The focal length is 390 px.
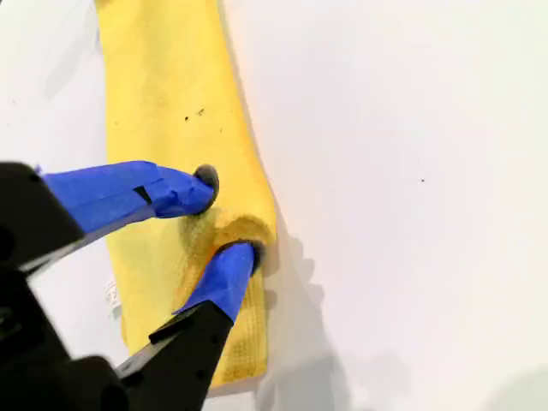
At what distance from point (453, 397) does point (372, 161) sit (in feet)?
0.30

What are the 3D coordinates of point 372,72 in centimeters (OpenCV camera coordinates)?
(4.1, -5.6, 16.5)

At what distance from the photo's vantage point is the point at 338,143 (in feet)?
0.55

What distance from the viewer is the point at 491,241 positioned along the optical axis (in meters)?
0.14

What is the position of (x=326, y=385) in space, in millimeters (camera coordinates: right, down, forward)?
(20, 75, 161)

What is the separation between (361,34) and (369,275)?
0.10 m

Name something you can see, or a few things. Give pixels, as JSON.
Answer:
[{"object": "small white tag", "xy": [110, 293]}, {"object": "towel", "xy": [163, 85]}]

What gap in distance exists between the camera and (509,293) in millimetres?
133

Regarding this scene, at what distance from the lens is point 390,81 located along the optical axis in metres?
0.16

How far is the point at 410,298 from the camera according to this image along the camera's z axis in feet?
0.48

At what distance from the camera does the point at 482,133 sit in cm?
14.2

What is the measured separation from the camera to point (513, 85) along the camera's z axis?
0.14 m

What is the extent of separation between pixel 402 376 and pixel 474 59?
12.2cm

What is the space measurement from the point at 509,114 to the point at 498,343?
0.264ft

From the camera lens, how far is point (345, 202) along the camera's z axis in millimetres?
164
